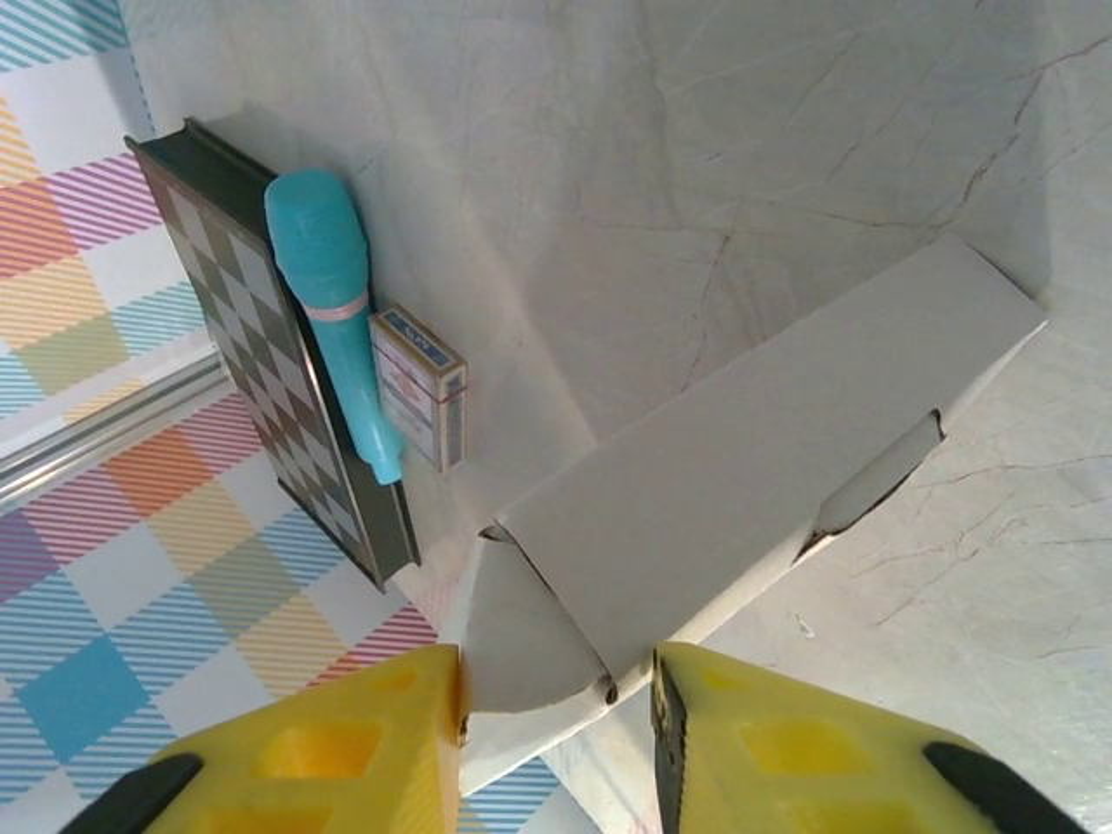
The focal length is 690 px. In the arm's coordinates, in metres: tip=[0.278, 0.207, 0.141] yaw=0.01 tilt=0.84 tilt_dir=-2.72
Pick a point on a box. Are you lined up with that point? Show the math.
Box: at (423, 374)
Spot straight below the gripper: (559, 676)
Offset right in the picture ≈ -0.211 m
Offset up in the picture ≈ -0.136 m (measured in the arm's xy plane; from this camera angle, the point appears above the landing spot)
Picture right, in the arm's axes = (cos(yaw), sin(yaw)) = (cos(0.01), sin(0.01)) = (1.000, 0.010)
Picture up, in the arm's axes = (-sin(yaw), cos(yaw)) = (-0.010, 1.000)
Move = offset right × picture right + offset up × picture up = -0.211 × (1.000, 0.010) + (-0.136) × (-0.010, 1.000) = (-0.210, -0.138) m
Goal = tip + move = (0.278, 0.207) + (-0.210, -0.138) = (0.068, 0.069) m
Distance to move = √((-0.210)² + (-0.138)²) = 0.251 m
Lined up (within 0.02 m)? 0.251 ≥ 0.02, so no
